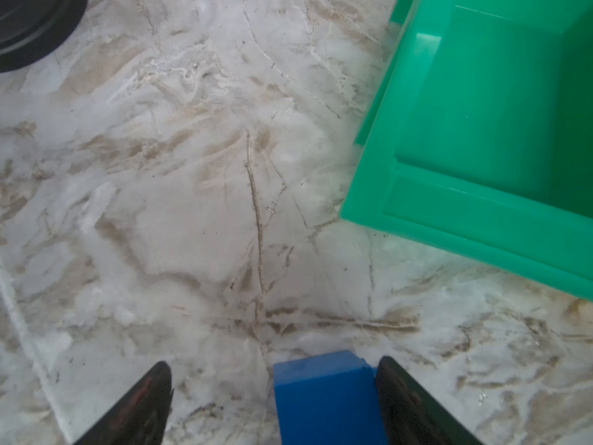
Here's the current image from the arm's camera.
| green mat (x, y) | Not in frame |
